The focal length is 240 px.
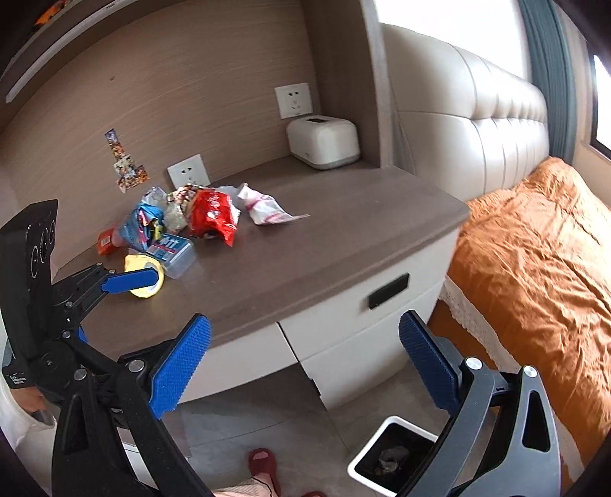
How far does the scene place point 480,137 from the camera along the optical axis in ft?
1.781

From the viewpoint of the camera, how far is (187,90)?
38.4 centimetres

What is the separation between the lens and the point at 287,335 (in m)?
0.292

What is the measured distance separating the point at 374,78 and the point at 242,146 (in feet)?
1.127

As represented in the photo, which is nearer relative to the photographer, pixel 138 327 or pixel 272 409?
pixel 138 327

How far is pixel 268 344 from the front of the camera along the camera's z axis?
287 millimetres

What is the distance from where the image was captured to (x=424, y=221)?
290mm

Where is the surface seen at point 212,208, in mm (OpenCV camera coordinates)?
(-125, -58, 301)

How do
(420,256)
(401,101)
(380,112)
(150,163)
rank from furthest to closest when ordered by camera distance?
(401,101) > (150,163) > (380,112) > (420,256)

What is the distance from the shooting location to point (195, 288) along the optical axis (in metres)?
0.267

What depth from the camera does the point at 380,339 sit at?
1.444 ft

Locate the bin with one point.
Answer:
[393,455]

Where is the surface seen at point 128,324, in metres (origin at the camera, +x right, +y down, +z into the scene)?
(-0.234, 0.097, 0.235)

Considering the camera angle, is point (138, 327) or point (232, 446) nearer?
point (138, 327)

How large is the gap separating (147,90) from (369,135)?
0.499m

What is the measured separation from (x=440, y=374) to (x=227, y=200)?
312mm

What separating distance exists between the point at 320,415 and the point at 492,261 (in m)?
0.812

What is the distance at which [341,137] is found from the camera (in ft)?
1.392
